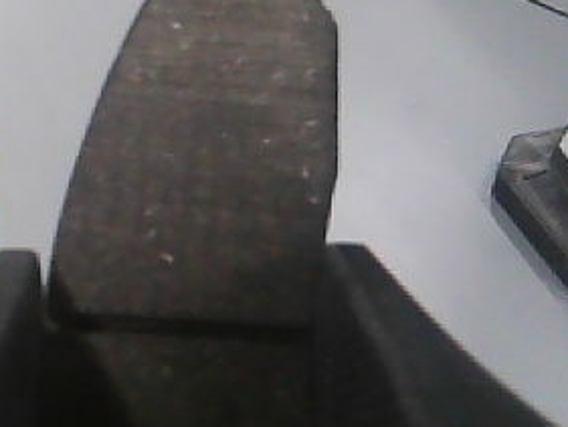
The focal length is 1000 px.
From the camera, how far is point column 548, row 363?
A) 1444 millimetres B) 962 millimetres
A
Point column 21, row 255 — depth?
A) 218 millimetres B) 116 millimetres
B
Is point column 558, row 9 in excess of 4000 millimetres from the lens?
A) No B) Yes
A
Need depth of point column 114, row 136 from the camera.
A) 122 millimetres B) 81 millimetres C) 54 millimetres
A
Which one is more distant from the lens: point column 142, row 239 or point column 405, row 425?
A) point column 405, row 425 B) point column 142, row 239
B
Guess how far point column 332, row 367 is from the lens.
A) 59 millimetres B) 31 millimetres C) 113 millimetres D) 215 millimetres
C
